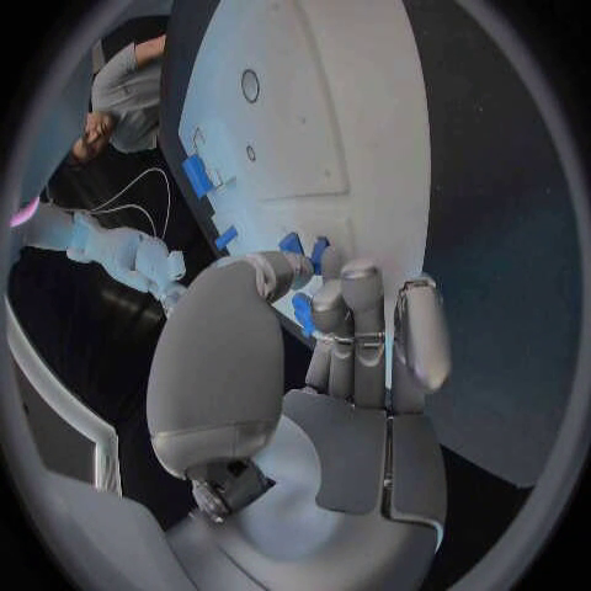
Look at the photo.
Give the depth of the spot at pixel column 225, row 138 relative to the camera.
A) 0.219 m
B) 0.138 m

B

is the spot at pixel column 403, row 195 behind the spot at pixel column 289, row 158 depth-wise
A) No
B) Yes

A

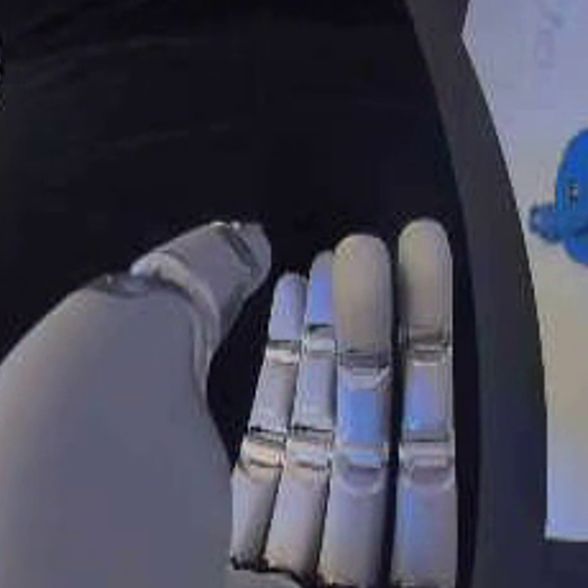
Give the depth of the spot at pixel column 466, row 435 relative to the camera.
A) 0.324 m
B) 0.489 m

A

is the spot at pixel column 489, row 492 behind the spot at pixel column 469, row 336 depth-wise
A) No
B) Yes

A

